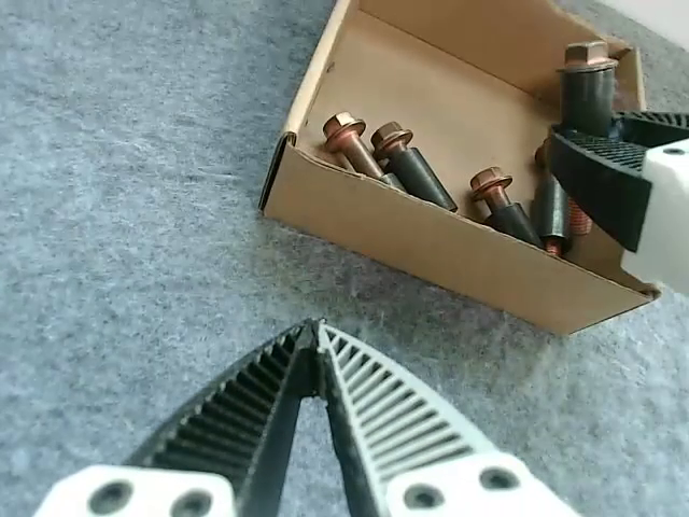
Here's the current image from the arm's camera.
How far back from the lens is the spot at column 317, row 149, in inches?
8.5 inches.

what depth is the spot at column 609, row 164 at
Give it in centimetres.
15.3 centimetres.

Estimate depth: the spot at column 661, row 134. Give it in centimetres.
17.8 centimetres.

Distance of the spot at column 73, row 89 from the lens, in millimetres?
195 millimetres.

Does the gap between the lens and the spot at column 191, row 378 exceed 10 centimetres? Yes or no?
Yes.

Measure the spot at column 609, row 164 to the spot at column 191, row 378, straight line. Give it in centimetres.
15.2 centimetres.

